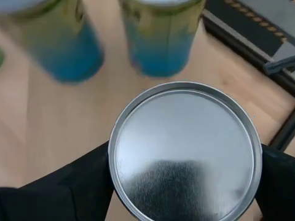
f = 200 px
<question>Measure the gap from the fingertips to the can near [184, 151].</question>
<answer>0.6 inches.</answer>
